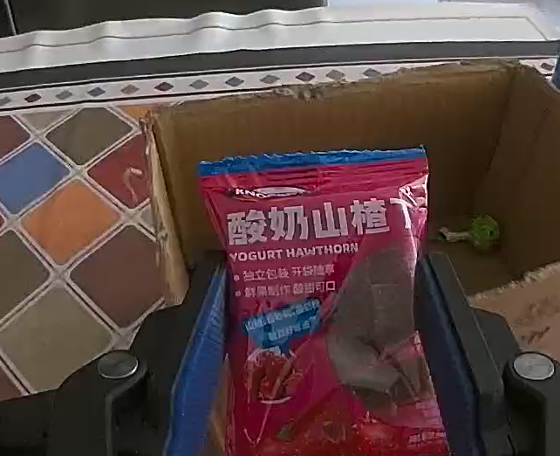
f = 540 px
The pink hawthorn bag at (327, 322) sits 11.2 centimetres from the camera.
Relative to the camera, the surface at (153, 293) sits at a depth of 37.0 centimetres.
Measured in 3D, the distance from the surface at (156, 448) to the pink hawthorn bag at (327, 322) is 5.0 centimetres.
Comparing the surface at (156, 448) with the surface at (389, 361), the nearer to the camera is the surface at (156, 448).
